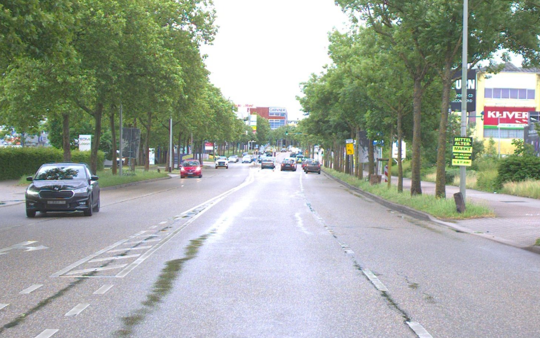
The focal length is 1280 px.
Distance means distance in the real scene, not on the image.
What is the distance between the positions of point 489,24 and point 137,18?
84.6 feet

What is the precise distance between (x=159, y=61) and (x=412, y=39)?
1638 cm

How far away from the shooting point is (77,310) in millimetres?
12656

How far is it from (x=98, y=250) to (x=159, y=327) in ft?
31.4

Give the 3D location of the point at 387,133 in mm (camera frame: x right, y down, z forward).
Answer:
(6358, -1883, 69048)

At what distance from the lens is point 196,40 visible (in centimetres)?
7217

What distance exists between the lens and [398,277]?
55.4 feet

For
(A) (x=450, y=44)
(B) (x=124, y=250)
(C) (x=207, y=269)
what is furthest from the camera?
(A) (x=450, y=44)

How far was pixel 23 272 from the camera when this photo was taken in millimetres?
16937

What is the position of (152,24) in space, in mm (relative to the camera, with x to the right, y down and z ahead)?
(-5744, -7021, 62663)

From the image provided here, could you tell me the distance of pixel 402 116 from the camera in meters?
57.3

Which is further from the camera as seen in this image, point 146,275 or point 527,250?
point 527,250

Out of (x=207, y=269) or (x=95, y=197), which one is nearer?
(x=207, y=269)

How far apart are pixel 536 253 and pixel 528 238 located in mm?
4936

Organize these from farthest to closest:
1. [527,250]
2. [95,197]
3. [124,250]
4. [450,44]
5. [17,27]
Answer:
1. [450,44]
2. [95,197]
3. [17,27]
4. [527,250]
5. [124,250]

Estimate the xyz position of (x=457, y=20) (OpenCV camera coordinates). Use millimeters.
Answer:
(6191, -4869, 42033)

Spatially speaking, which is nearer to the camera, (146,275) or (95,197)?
(146,275)

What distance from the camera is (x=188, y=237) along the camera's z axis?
960 inches

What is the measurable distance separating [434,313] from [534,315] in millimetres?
1020

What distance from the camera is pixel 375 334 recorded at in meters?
11.4

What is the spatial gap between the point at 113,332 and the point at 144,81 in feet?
178

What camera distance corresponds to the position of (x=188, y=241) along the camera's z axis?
2319 cm

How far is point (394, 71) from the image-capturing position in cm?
5207
